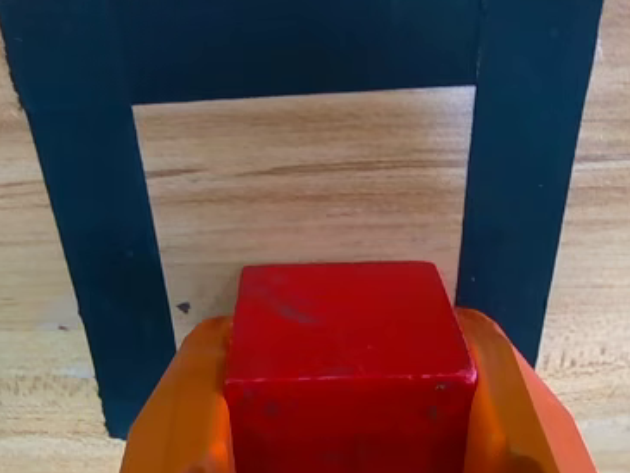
From the lens, the tape square seen at (x=92, y=194) is about 13.3 cm away.
From the lens, the spot at pixel (x=468, y=327) is about 13.0 cm away.
From the lens, the red cube seen at (x=346, y=353) is about 11.6 cm away.
From the lens, the spot at pixel (x=183, y=140) is about 12.9 cm away.
From the lens, the spot at pixel (x=75, y=123) is about 12.7 cm away.
From the lens, the spot at pixel (x=104, y=278) is about 14.3 cm away.
In this image, the depth of the spot at pixel (x=560, y=316) is roughly 14.8 cm.
